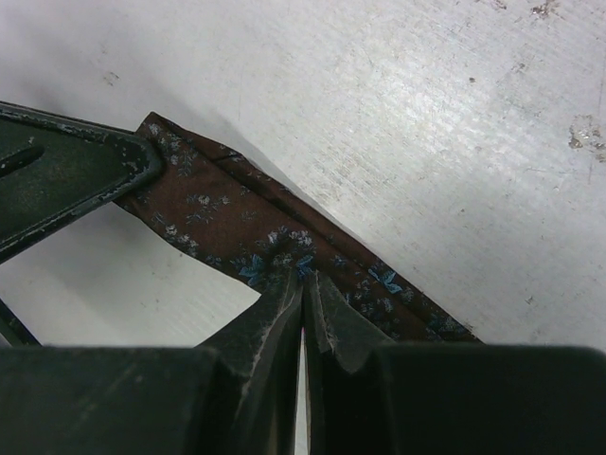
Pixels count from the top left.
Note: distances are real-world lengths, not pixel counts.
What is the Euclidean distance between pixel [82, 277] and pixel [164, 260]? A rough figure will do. 2 inches
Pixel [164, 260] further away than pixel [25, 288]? no
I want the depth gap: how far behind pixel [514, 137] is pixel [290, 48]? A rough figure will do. 1 inch
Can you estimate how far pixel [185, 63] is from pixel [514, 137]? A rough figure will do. 5 inches
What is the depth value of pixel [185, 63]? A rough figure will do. 7 inches
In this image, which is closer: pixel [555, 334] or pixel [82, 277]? pixel [555, 334]
